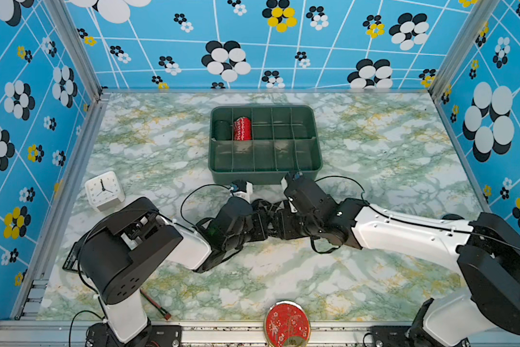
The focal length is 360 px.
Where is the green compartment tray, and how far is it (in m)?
(241, 140), 1.031 m
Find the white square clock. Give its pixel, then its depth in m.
(102, 190), 0.957 m
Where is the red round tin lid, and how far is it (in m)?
(288, 327), 0.740 m
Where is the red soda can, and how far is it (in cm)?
(244, 128), 104.9 cm
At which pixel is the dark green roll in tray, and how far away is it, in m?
(223, 128), 1.049 m
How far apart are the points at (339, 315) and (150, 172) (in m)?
0.609
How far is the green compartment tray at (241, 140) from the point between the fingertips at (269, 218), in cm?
23.6
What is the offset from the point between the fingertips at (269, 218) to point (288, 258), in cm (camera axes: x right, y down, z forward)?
4.5, 8.5, -5.3
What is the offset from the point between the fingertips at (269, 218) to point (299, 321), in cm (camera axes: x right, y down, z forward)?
5.0, 16.9, -17.6
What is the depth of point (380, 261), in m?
0.864
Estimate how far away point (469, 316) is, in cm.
53.4
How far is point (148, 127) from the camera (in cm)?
113.0
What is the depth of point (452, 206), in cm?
95.9
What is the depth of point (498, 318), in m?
0.460
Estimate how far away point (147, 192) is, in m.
0.988
